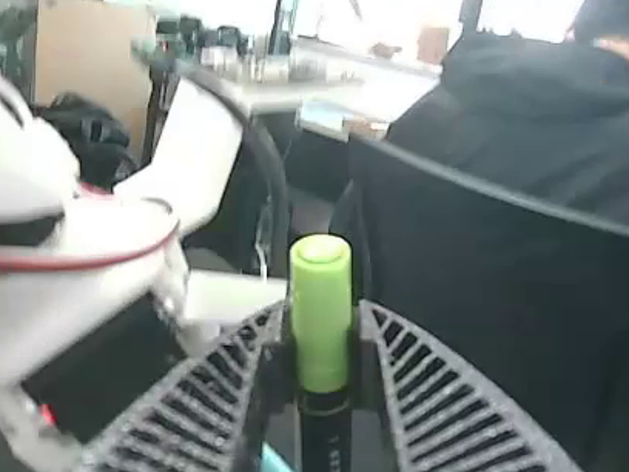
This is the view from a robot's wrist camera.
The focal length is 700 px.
Prompt: Depth estimate for the spot at <392, 53>, please. Answer in centimetres. Round it.
Response: 298 cm

Prompt: Say whether the spot at <141, 428> sits closer to the lens than the spot at <535, 292> does.
Response: yes

Prompt: how far between the spot at <589, 256> and the spot at <535, 292>
Answer in centimetres. Round it.
Response: 7 cm

Prompt: how far away is the spot at <589, 256> from the camera in this shot
Answer in centimetres. Round it.
Response: 72 cm

Prompt: As seen in the photo, which lies farther from the camera: the spot at <400, 19> or the spot at <430, 387>?
Response: the spot at <400, 19>

Prompt: What's the z-distance of the spot at <551, 349> from the camera in centimetres? Round it.
Response: 77 cm

